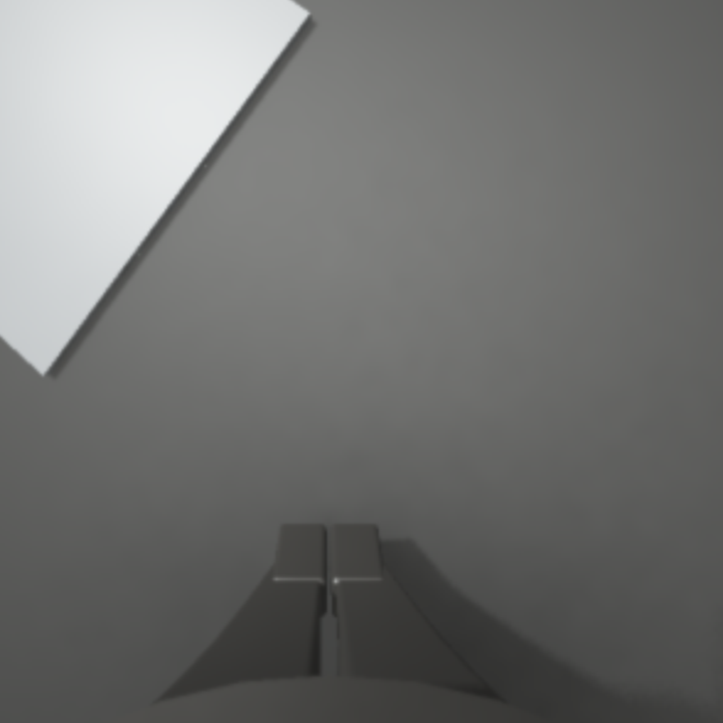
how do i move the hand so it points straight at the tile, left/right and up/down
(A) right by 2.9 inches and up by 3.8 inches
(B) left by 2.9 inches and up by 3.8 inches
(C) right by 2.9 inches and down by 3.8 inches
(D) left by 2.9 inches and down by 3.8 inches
B
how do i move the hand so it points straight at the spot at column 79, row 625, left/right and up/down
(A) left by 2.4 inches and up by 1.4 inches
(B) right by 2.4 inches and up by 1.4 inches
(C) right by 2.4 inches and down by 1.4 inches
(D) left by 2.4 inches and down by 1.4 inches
D
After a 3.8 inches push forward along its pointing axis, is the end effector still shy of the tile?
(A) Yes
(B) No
B
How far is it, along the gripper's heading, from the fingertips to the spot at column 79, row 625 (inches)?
0.7 inches
